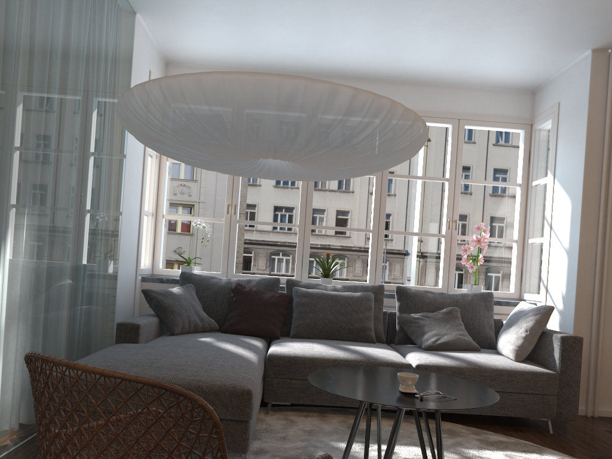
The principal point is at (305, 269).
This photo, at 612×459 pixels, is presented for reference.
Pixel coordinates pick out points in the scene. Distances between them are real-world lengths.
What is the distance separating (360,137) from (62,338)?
207 cm

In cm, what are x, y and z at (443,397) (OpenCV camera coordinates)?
(57, 53, 218)

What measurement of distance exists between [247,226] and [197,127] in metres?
60.3

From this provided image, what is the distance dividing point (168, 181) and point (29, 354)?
63.7m

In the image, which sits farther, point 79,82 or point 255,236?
point 255,236

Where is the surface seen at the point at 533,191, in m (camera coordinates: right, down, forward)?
(7.26, -2.48, 16.88)

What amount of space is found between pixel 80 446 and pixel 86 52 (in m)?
2.65

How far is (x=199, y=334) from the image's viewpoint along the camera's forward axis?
381cm

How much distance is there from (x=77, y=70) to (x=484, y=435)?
3.24 meters

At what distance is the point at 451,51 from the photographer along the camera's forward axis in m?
4.24

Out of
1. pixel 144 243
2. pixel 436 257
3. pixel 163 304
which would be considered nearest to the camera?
pixel 163 304

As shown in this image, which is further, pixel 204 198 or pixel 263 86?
pixel 204 198

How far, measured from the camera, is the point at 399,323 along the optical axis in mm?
4252

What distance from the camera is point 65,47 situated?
2825 millimetres

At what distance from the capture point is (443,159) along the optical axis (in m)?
53.9

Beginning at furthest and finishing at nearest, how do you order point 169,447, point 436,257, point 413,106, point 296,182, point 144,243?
point 296,182
point 436,257
point 144,243
point 413,106
point 169,447

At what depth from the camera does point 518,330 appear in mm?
3730

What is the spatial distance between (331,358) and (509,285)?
5131 cm

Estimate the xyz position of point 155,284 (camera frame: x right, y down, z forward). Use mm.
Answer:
(-1299, 134, 4567)

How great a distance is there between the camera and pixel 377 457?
2.75 meters

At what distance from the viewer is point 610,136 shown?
4.04 meters

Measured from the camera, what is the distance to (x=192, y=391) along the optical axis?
2.40 meters

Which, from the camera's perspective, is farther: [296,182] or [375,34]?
[296,182]
